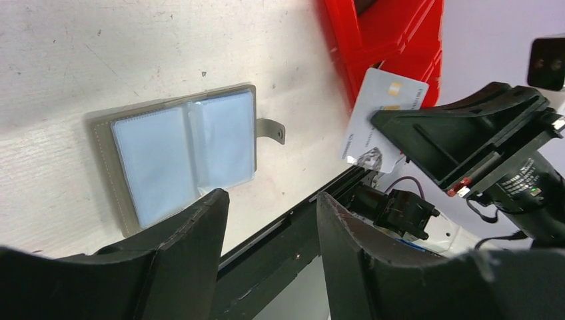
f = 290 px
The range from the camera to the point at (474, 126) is 236mm.
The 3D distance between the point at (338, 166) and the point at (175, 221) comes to 444mm.
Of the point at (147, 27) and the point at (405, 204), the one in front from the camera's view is the point at (147, 27).
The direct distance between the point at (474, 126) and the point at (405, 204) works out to 299mm.
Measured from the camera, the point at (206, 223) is 110mm away.
